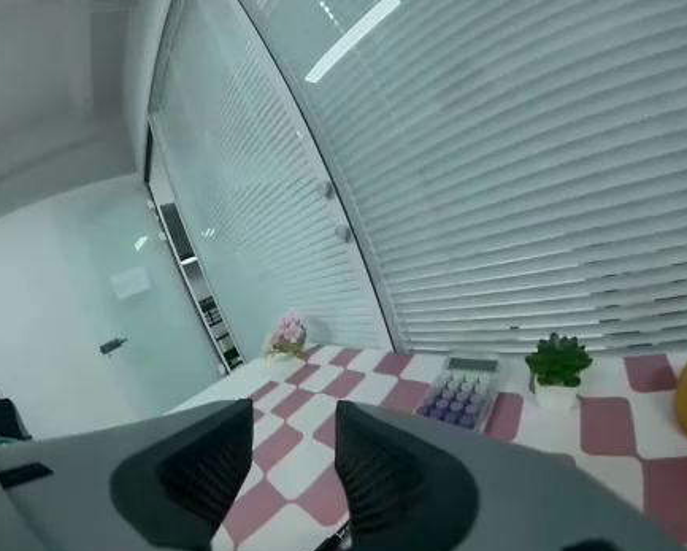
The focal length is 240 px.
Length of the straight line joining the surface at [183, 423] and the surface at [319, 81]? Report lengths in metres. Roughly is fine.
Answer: around 0.57 meters
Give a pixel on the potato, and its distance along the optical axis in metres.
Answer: not in view
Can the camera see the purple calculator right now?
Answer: yes
